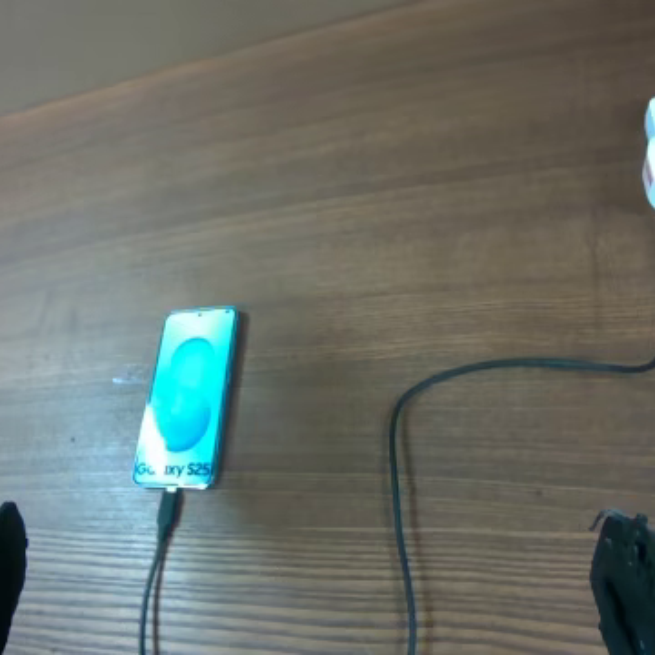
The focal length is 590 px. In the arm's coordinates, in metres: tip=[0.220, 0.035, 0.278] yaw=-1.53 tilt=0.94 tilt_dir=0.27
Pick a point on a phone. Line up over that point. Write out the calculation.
Phone: pixel (181, 433)
Going straight down, the gripper lands at: (462, 608)
Gap right in the picture ≈ -0.196 m
Gap up in the picture ≈ 0.120 m
Picture right, in the arm's axes = (cos(yaw), sin(yaw)) = (cos(-1.53), sin(-1.53)) = (0.041, -0.999)
Picture up, in the arm's axes = (-sin(yaw), cos(yaw)) = (0.999, 0.041)
Move = gap right × picture right + gap up × picture up = -0.196 × (0.041, -0.999) + 0.120 × (0.999, 0.041) = (0.112, 0.201) m
New position = tip + move = (0.220, 0.035) + (0.112, 0.201) = (0.332, 0.236) m
Distance to move = √(0.112² + 0.201²) = 0.230 m
Lined up already (within 0.02 m)? 0.230 ≥ 0.02, so no
